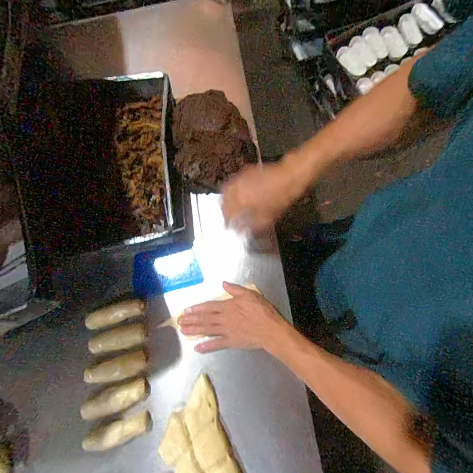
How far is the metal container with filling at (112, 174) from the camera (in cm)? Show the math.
Edge pixels: (103, 78), (103, 248)
Actual span ≈ 32.5 cm
Span in pixels = 248 − 78 = 170 px
Focal length ≈ 280 px
Distance from the camera = focal length × actual span / span in pixels = 280 × 32.5 / 170 = 53.5 cm
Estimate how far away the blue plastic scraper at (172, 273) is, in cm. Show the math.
Edge pixels: (132, 282), (199, 263)
Actual span ≈ 13.1 cm
Span in pixels = √((199 − 132)² + (282 − 263)²) = 70 px
Distance from the camera = focal length × actual span / span in pixels = 280 × 13.1 / 70 = 52.4 cm
